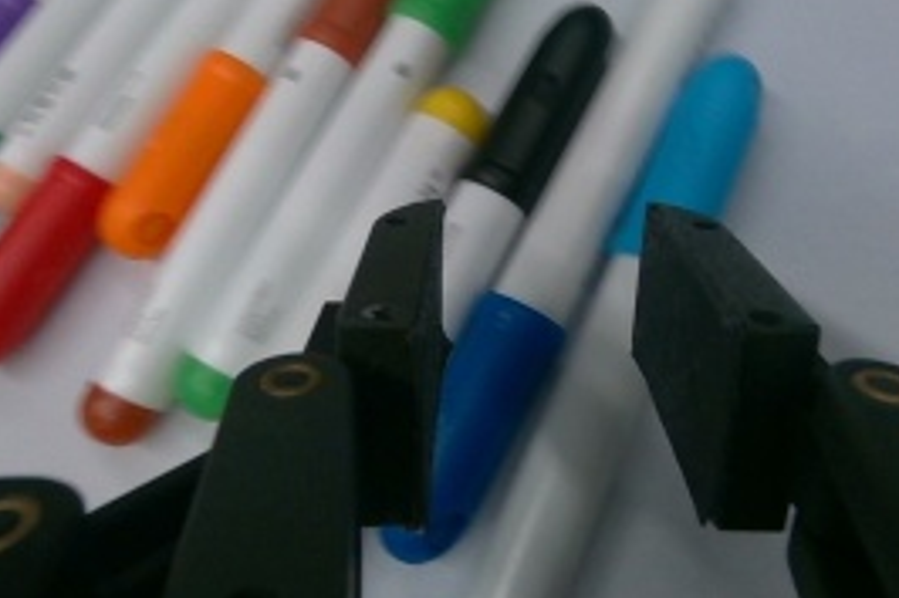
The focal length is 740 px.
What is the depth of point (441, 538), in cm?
12.5
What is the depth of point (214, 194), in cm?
15.2
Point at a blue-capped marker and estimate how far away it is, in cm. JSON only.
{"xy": [512, 339], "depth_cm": 13.1}
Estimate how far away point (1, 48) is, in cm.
17.4
